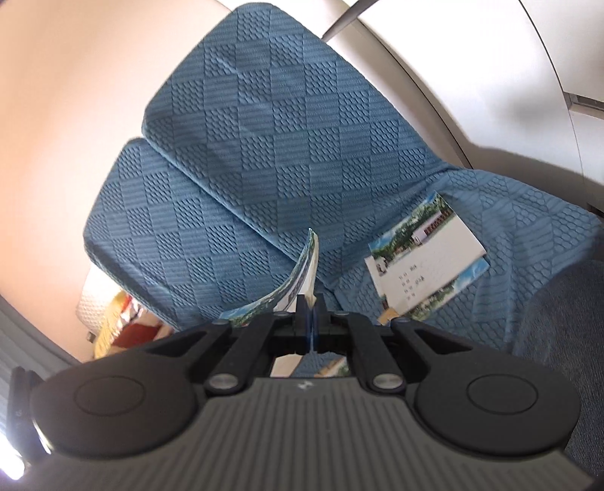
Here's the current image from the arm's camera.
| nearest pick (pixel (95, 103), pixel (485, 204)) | pixel (485, 204) |
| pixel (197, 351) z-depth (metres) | 0.068 |
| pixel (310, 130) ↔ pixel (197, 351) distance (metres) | 0.405 |
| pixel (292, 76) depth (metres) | 0.389 |
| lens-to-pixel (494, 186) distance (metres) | 0.354 |
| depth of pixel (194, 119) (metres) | 0.399 |
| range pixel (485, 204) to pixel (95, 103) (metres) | 1.808 |
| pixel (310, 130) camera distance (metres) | 0.420 |
